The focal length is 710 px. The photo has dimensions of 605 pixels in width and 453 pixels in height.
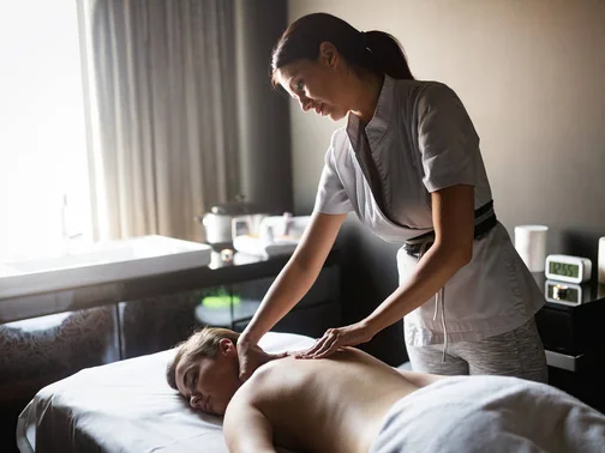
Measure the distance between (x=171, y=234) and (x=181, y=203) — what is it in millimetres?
154

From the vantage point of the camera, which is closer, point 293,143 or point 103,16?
point 103,16

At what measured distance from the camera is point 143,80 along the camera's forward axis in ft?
10.2

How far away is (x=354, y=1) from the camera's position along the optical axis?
10.3ft

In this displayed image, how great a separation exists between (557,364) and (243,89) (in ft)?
6.70

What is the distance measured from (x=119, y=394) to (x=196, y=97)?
1776 mm

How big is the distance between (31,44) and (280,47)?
5.48ft

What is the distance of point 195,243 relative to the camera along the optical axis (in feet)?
9.52

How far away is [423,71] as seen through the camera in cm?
287

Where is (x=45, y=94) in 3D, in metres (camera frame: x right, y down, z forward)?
(-1.05, -0.54, 2.91)

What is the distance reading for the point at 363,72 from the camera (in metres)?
1.62

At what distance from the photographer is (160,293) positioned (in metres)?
2.67

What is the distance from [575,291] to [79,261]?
5.99 ft

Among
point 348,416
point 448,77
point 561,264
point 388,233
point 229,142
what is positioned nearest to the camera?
point 348,416

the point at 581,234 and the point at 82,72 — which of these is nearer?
the point at 581,234

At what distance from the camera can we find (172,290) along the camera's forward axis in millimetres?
2695

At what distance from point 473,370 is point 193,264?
137 centimetres

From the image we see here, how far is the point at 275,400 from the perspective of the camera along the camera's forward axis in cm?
152

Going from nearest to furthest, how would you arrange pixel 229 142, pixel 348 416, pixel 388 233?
1. pixel 348 416
2. pixel 388 233
3. pixel 229 142

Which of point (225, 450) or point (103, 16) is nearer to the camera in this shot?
point (225, 450)

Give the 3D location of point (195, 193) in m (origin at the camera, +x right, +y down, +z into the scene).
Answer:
(-0.50, -0.15, 3.32)

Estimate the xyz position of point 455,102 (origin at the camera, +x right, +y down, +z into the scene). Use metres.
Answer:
(0.33, -0.27, 1.53)

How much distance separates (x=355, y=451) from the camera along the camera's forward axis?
134 centimetres
